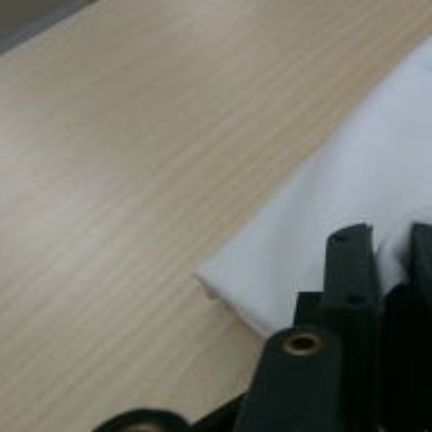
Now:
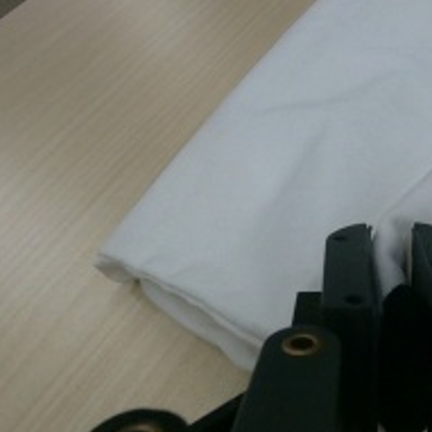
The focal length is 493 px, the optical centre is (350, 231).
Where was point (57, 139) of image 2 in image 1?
[193, 151]
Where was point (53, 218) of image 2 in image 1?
[196, 255]
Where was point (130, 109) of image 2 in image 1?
[283, 132]
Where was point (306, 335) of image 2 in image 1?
on the gripper
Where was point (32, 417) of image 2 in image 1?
out of view
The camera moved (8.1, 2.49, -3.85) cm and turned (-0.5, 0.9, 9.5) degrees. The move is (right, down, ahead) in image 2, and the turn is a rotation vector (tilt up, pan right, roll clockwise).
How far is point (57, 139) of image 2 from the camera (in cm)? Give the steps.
Match in image 1: (193, 151)
Lens distortion: small
Corrected for the turn = (193, 151) rotated by (0.5, -0.9, -9.5) degrees = (173, 174)
Disparity in x = 173 - 57 = 116 px
Pixels from centre = 173 - 350 = -177 px
Depth = (focal length · move right - pixels from centre · move ahead) / disparity = (493 · 8.1 - (-177) · (-3.85)) / 116 = (3993.3 - 681.45) / 116 = 3311.85 / 116 = 28.6 cm
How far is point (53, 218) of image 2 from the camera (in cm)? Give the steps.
Match in image 1: (196, 255)
Lens distortion: small
Corrected for the turn = (196, 255) rotated by (0.5, -0.9, -9.5) degrees = (193, 277)
Disparity in x = 193 - 53 = 140 px
Pixels from centre = 193 - 350 = -157 px
Depth = (focal length · move right - pixels from centre · move ahead) / disparity = (493 · 8.1 - (-157) · (-3.85)) / 140 = (3993.3 - 604.45) / 140 = 3388.85 / 140 = 24.2 cm
